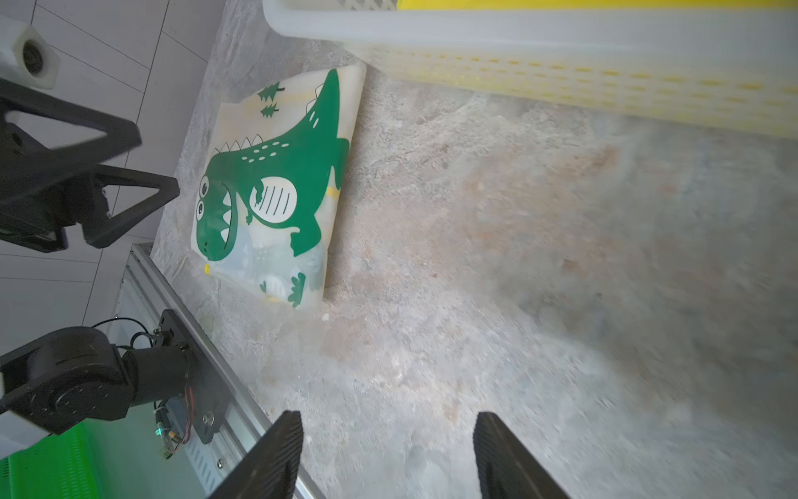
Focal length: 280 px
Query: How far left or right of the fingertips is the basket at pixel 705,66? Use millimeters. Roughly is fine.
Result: right 89 mm
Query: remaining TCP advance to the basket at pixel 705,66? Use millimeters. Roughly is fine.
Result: about 32 mm
